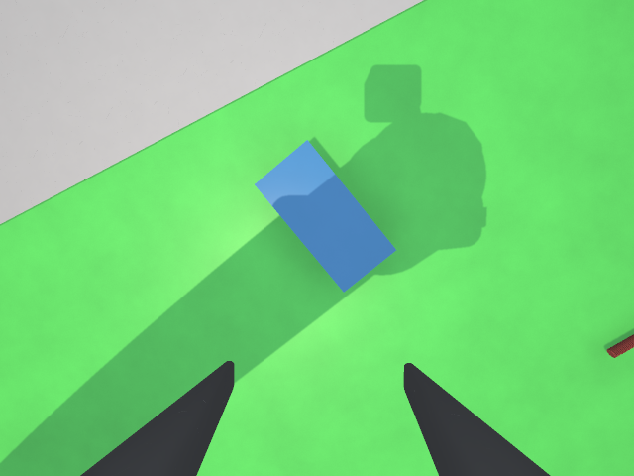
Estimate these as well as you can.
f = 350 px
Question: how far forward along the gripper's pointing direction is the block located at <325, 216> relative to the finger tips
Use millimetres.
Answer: Estimated 127 mm.

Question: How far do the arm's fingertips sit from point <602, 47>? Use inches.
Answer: 12.9 in.

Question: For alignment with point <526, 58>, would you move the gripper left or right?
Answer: Point <526, 58>? right.

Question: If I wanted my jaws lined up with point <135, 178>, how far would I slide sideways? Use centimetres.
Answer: Looks like 14.9 cm left.

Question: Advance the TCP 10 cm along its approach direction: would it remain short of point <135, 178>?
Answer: yes

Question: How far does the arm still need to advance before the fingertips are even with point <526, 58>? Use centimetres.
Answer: About 16.5 cm.

